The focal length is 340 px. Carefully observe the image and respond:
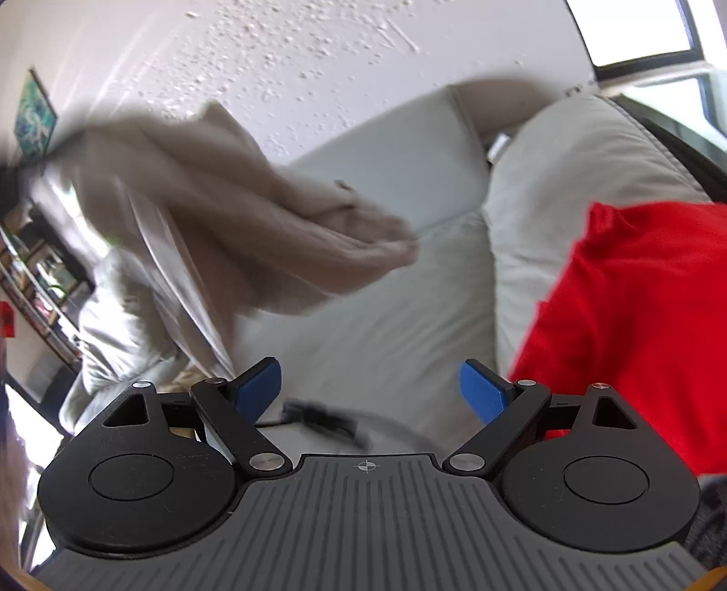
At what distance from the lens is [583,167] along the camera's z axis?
41.7 cm

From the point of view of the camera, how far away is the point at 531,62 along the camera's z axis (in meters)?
0.557

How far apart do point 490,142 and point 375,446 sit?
65.9cm

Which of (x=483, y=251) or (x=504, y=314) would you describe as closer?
(x=504, y=314)

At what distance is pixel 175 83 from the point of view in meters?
0.728

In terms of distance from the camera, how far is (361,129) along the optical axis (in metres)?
0.752

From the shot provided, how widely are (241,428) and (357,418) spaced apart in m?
0.386

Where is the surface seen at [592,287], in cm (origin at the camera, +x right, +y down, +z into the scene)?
(19.8, -0.3, 26.0)

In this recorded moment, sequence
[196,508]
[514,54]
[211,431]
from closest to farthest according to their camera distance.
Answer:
1. [196,508]
2. [211,431]
3. [514,54]

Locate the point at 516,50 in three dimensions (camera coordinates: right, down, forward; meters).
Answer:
(0.310, -0.519, 0.546)

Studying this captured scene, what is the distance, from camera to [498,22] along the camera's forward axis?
0.513 metres

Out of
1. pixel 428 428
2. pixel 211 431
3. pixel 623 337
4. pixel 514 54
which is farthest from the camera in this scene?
pixel 514 54

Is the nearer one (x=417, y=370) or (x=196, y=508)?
(x=196, y=508)

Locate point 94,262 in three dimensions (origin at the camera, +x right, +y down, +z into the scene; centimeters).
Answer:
(-163.1, -16.2, 148.1)

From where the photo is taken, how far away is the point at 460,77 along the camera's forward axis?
0.624 metres

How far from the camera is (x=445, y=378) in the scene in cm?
40.8

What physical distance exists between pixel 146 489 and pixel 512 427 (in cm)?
7.7

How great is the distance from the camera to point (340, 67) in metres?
0.660

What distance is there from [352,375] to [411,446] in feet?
0.592

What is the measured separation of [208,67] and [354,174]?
1.749 ft

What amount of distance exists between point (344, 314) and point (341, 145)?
418mm

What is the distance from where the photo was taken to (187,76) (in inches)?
27.94
